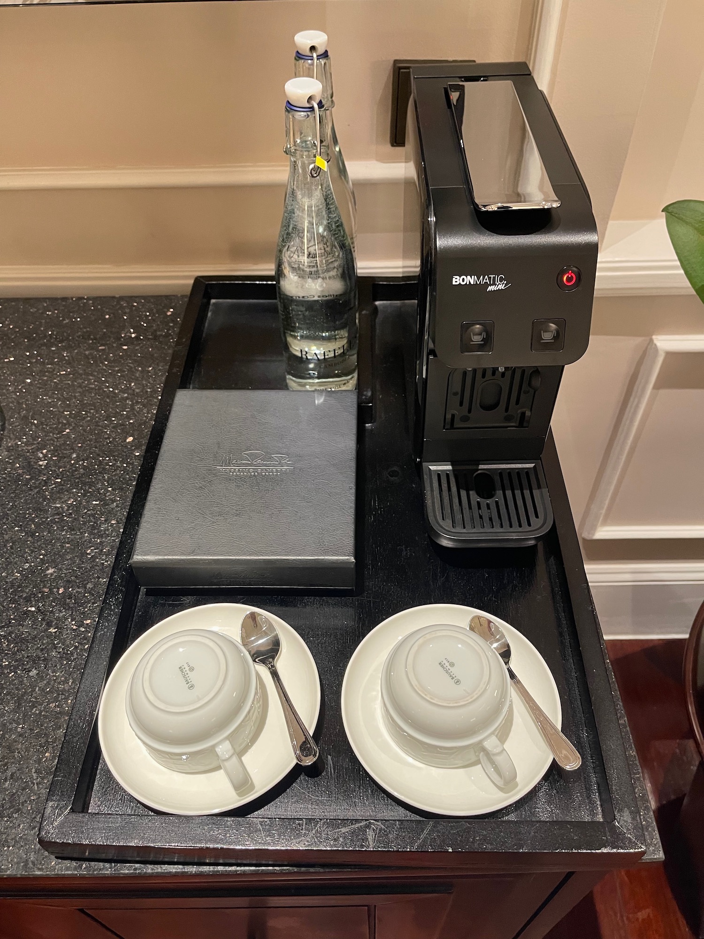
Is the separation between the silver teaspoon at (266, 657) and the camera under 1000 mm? Yes
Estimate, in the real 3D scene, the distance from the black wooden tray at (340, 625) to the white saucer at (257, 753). ~115 mm
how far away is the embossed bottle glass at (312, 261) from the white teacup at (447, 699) ~382 mm
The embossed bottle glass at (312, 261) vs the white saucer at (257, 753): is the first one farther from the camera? Yes
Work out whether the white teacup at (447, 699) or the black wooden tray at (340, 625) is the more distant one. The black wooden tray
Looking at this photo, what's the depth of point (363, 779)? ~620 mm
